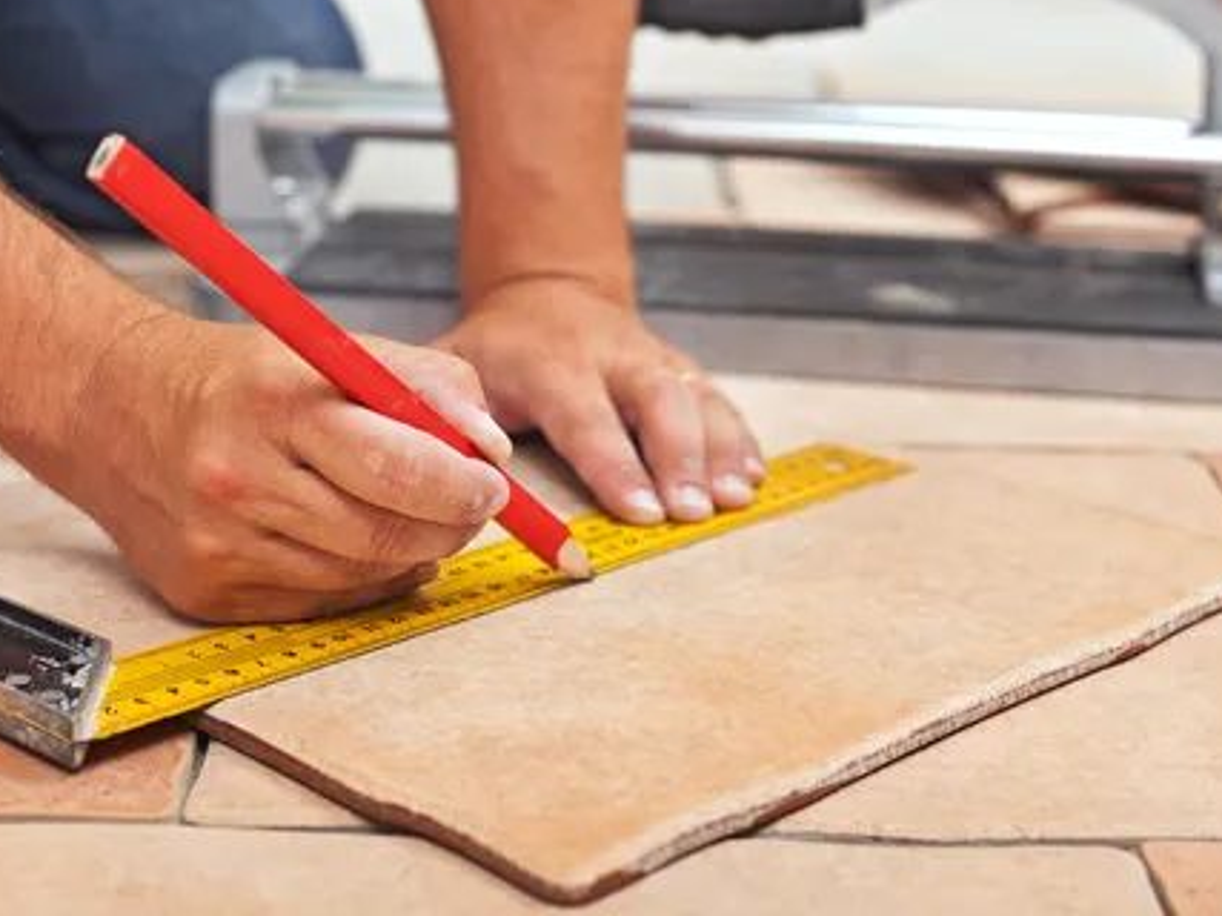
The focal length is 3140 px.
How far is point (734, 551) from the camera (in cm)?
101.8
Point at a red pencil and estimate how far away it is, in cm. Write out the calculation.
Pixel: (304, 330)
Endpoints: (98, 147), (590, 571)
Span in pixels = sqrt((590 - 98)^2 + (571 - 147)^2) = 649 px
True span ≈ 17.7 cm
Distance from the camera = focal length * true span / span in pixels = 3140 * 17.7 / 649 = 85.6 cm
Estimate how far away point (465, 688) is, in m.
0.898
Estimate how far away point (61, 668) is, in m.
0.886
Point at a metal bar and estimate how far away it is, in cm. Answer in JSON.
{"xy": [851, 133], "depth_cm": 132.3}
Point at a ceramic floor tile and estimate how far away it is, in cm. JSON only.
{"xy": [754, 691], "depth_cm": 90.2}
